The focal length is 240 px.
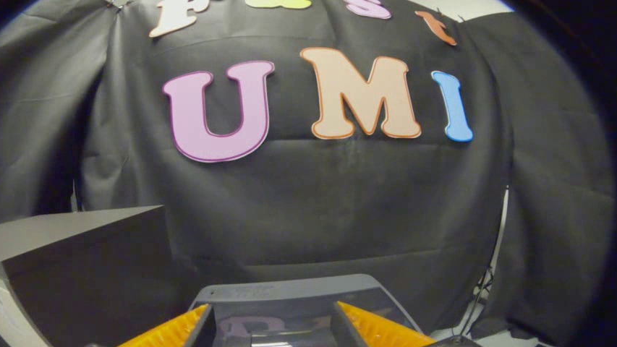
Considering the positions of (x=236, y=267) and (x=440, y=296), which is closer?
(x=236, y=267)

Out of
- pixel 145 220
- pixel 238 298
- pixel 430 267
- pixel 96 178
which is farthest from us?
pixel 430 267

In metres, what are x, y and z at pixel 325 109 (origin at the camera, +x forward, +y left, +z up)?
(0.572, -0.047, 0.184)

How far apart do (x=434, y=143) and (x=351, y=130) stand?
0.281 meters

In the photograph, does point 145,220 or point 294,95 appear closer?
point 145,220

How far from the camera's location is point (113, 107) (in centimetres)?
50.8

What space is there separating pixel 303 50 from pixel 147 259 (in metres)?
0.651

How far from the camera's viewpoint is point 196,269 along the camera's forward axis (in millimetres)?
572

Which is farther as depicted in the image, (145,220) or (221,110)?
(221,110)

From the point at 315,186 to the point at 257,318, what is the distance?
38.3 cm

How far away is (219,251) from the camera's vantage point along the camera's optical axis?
57.9cm

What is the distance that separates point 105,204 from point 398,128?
863mm

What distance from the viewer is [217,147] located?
1.881 ft

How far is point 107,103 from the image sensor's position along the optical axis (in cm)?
49.5

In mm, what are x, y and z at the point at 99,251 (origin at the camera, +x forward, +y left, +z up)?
(152, 205, -78)

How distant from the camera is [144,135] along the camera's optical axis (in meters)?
0.553

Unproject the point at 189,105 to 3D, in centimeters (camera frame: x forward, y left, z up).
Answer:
(55.7, 30.4, 22.2)

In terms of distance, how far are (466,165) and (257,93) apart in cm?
68.6

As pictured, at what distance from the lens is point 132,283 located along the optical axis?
19.6cm

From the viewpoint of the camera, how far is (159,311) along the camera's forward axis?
0.235 meters

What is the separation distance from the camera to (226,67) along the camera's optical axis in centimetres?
55.7

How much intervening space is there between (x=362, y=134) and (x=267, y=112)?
24.8 centimetres

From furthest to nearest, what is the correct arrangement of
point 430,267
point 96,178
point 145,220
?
point 430,267 > point 96,178 > point 145,220
